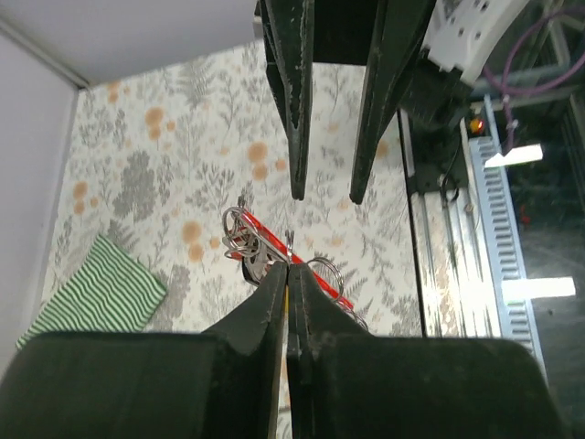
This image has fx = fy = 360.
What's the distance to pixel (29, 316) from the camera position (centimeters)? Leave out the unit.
69.5

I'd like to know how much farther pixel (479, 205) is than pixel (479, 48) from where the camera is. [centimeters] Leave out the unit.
11.8

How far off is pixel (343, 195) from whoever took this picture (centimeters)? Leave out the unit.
56.0

